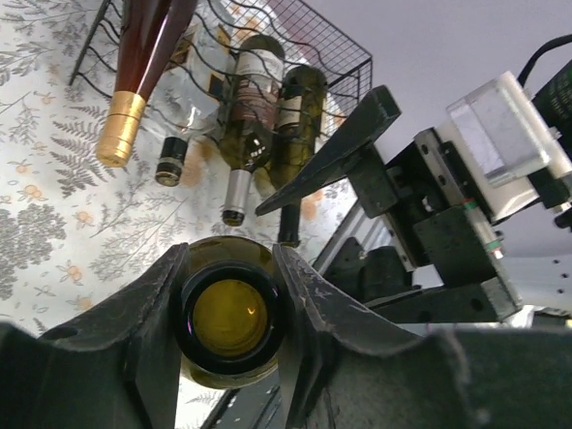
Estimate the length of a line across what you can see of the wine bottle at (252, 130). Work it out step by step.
Real size ≈ 6.3 cm
Edge pixels: (225, 126), (272, 134)
Apparent size = √((272 − 225)² + (134 − 126)²) = 48 px
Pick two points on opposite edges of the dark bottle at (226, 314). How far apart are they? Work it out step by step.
Real size ≈ 4.4 cm
Edge pixels: (216, 237), (237, 387)
Apparent size = √((237 − 216)² + (387 − 237)²) = 151 px
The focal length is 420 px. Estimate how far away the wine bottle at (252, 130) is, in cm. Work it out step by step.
Distance from the camera = focal length × real size / apparent size = 420 × 6.3 / 48 = 55.1 cm
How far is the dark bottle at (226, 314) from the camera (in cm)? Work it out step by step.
Distance from the camera = focal length × real size / apparent size = 420 × 4.4 / 151 = 12.2 cm
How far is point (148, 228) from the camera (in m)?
0.506
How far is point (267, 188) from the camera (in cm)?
63.9
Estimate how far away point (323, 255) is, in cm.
67.2
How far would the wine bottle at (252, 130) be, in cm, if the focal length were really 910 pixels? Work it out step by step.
Distance from the camera = focal length × real size / apparent size = 910 × 6.3 / 48 = 119.4 cm
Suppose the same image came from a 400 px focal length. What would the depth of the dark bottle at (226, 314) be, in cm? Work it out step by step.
Distance from the camera = focal length × real size / apparent size = 400 × 4.4 / 151 = 11.7 cm
